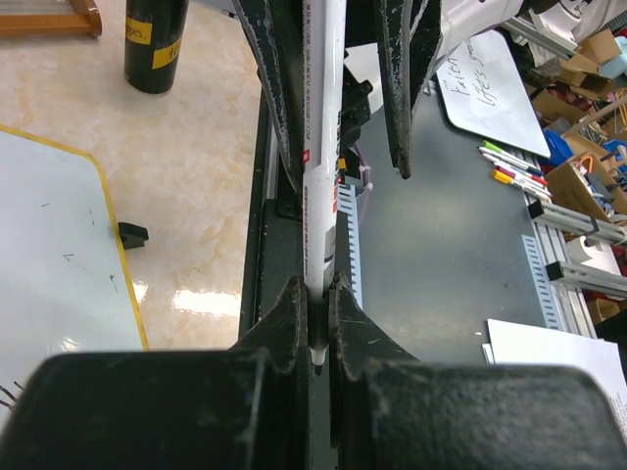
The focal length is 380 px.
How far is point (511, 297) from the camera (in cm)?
59.6
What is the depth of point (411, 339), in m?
0.48
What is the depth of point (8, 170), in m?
0.29
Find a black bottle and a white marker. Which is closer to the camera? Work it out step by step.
Black bottle: at (155, 44), depth ≈ 39.9 cm
White marker: at (323, 147), depth ≈ 10.5 cm
Depths: 10.5 < 39.9
Closer: white marker
